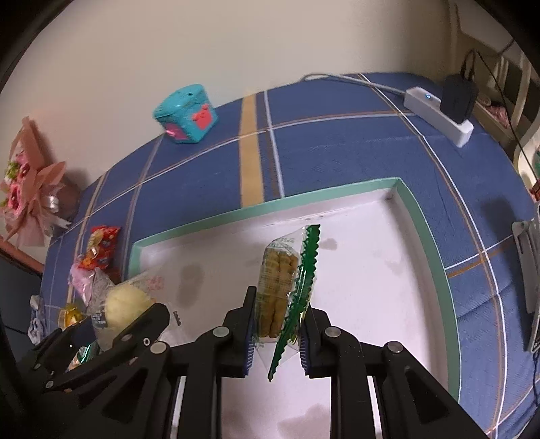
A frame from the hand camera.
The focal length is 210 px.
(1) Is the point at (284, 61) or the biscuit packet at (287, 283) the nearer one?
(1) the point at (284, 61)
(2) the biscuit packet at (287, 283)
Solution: 2
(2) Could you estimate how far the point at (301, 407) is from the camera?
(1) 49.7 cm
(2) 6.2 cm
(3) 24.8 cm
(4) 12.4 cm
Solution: 4
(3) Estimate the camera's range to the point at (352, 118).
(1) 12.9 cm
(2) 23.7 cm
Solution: 2
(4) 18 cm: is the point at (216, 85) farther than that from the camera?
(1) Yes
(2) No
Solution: 1
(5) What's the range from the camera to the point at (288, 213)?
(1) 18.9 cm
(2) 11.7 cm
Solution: 1
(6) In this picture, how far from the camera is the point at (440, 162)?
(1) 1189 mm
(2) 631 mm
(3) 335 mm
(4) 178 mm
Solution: 4
